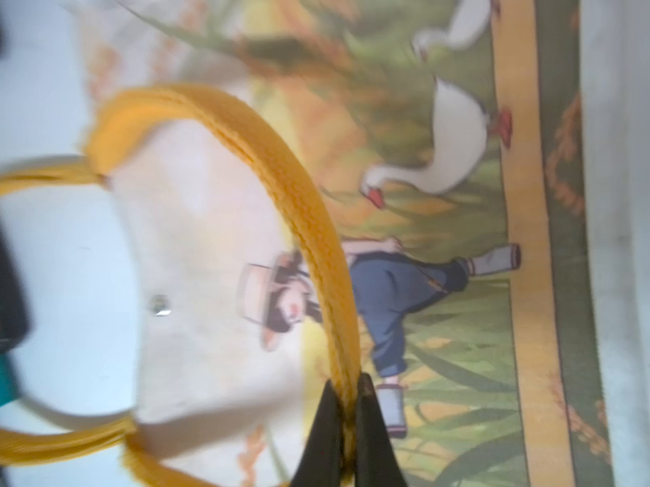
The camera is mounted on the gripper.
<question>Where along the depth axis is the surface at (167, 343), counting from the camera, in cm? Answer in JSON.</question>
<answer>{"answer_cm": 17.4}</answer>
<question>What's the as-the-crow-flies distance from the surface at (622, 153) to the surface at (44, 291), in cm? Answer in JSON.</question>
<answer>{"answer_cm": 34.6}</answer>
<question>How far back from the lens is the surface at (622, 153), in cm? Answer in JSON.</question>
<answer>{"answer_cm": 12.5}</answer>
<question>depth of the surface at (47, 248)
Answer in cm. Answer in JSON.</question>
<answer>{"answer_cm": 19.0}</answer>
